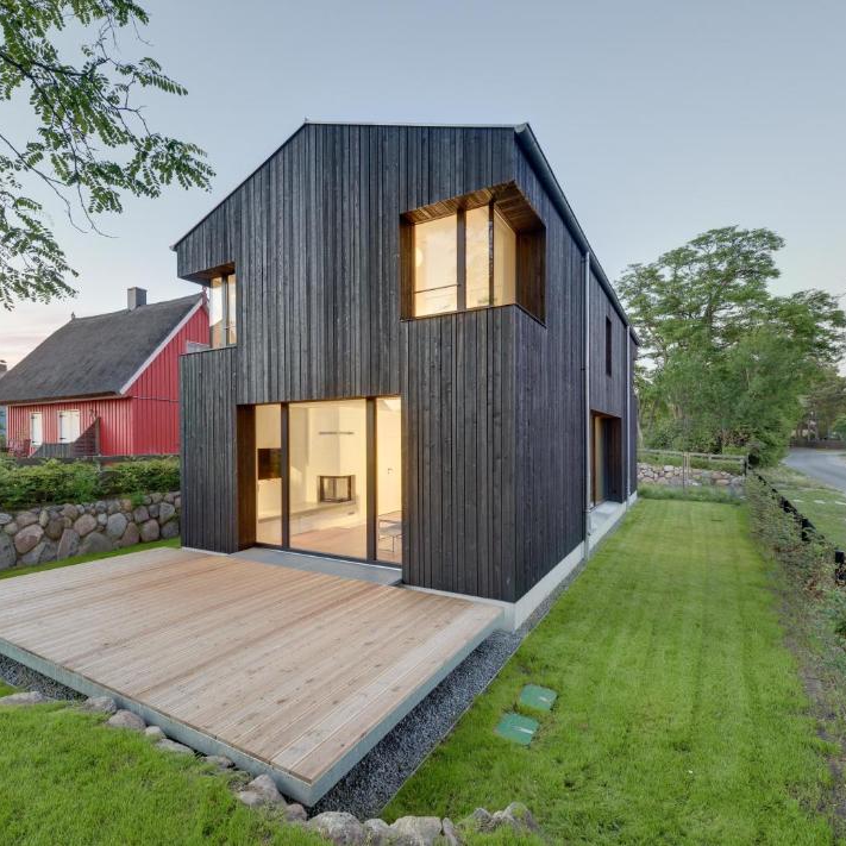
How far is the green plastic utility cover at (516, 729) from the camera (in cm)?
327.3
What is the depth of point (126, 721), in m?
2.803
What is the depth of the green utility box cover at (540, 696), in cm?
364.1
